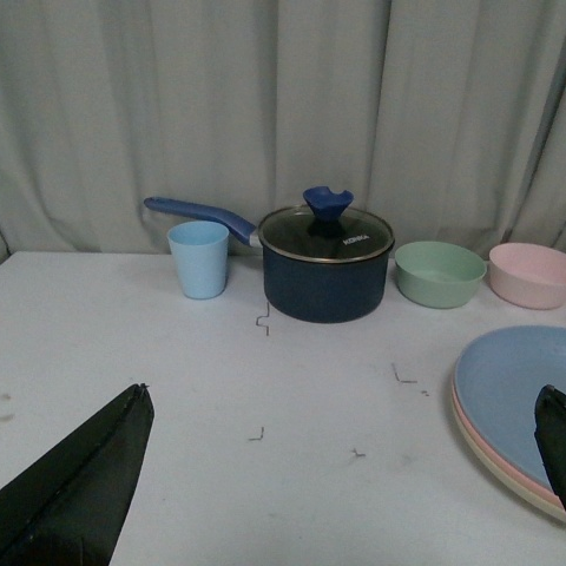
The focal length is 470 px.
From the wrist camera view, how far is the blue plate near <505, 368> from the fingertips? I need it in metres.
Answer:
0.436 m
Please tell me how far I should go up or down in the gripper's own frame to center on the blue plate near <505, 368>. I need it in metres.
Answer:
down: 0.239 m
